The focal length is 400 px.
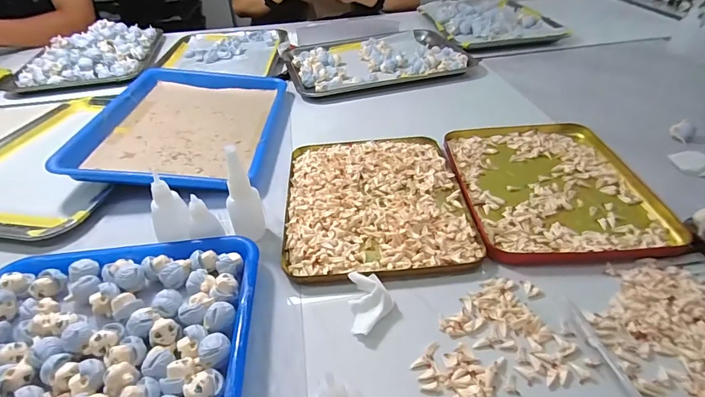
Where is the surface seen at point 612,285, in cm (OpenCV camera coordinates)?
(23.3, 7.8, 35.9)

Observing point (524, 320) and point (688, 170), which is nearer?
point (524, 320)

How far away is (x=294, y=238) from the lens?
42.0 centimetres

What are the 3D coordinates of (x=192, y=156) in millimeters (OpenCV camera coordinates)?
(-223, -59, 565)

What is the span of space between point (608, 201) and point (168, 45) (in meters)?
0.977

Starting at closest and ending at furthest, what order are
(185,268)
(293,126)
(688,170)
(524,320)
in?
(524,320), (185,268), (688,170), (293,126)

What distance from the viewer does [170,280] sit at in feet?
1.213

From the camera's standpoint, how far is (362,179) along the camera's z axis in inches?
20.13

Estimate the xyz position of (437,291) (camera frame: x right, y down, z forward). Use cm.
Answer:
(7.7, 8.5, 36.7)

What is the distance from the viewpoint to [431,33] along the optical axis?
3.089ft

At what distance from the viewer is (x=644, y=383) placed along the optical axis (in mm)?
289

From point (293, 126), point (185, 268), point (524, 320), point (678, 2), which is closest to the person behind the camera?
point (524, 320)

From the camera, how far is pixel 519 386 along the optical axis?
29.8cm

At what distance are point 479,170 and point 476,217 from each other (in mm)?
105

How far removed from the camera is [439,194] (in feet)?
1.585

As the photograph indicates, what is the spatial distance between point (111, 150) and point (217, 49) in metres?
0.439

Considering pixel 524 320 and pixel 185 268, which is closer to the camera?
pixel 524 320

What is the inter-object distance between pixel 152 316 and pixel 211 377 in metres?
0.080

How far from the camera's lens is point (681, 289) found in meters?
0.349

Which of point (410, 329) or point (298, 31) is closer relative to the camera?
point (410, 329)

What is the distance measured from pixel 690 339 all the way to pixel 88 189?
2.132 feet

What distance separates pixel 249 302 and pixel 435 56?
0.647 metres

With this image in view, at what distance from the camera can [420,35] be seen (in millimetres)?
945
